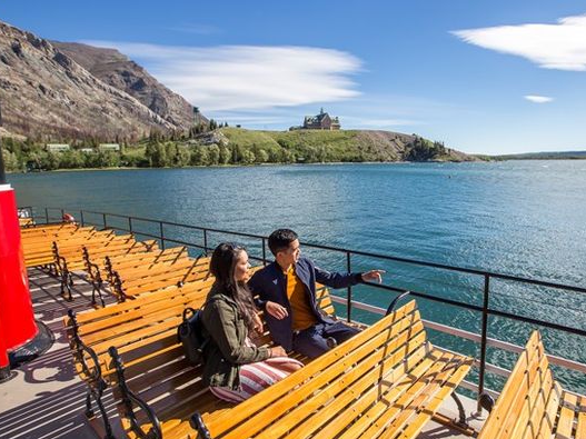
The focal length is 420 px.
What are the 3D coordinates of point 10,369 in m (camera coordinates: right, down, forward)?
(-3.53, 1.88, 5.13)

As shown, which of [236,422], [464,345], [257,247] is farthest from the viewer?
[257,247]

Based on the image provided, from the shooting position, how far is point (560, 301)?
1738cm

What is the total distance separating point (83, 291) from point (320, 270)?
19.8 ft

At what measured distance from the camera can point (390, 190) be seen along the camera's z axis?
72.5 metres

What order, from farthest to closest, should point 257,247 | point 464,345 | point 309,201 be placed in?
point 309,201, point 257,247, point 464,345

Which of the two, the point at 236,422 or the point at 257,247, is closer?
the point at 236,422

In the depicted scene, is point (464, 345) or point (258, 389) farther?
point (464, 345)

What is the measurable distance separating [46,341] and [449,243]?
27481 millimetres

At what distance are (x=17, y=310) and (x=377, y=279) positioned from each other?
15.0ft

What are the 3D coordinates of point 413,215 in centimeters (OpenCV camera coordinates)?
(1220, -44, 4331)

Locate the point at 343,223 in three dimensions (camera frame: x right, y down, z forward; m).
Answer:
(4.50, 0.41, 38.20)

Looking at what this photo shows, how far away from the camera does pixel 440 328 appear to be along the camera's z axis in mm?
5162

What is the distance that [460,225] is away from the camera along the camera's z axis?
37.1m

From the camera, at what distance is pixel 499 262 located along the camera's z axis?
24.3m

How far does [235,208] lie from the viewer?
160ft

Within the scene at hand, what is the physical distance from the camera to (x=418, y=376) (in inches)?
145

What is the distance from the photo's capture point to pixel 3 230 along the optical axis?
5.10 m

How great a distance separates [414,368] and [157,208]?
50.8m

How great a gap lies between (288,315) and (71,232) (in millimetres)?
8493

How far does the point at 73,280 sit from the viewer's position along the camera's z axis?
364 inches

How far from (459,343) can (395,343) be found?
11272 millimetres

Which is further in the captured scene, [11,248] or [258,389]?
[11,248]
